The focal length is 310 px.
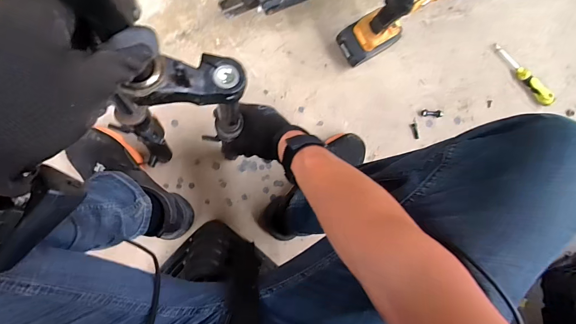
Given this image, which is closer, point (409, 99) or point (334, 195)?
point (334, 195)

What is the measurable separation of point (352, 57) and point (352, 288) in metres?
0.496

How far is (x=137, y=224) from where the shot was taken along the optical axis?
0.482 m

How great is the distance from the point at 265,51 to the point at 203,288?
50.5cm

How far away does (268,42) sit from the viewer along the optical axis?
68.2 centimetres

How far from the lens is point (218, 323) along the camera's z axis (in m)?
0.318

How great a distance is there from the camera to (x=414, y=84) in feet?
2.402

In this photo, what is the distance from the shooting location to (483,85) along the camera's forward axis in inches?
30.11

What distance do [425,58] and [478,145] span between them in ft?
1.666

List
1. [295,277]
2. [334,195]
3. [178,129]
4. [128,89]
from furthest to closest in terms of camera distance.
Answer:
1. [178,129]
2. [295,277]
3. [334,195]
4. [128,89]

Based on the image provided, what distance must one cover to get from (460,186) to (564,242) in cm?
9.7

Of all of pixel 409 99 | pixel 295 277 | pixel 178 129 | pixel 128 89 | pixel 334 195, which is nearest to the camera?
pixel 128 89

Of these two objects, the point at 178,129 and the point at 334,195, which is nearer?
the point at 334,195

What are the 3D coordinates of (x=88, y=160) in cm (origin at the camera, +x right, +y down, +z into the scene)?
(-36.0, -0.2, 55.6)

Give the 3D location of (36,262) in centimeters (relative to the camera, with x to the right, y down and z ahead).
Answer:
(-23.3, 9.3, 28.5)

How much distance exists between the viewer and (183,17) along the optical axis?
64.5 centimetres

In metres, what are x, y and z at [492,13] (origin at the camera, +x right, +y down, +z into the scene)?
(0.509, -0.368, 0.766)

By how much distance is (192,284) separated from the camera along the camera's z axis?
1.230 feet

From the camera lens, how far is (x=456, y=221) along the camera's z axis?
292 mm

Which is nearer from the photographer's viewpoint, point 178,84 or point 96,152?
point 178,84

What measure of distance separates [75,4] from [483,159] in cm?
34.7

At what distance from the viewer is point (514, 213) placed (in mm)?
278

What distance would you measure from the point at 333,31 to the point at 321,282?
56.2 centimetres
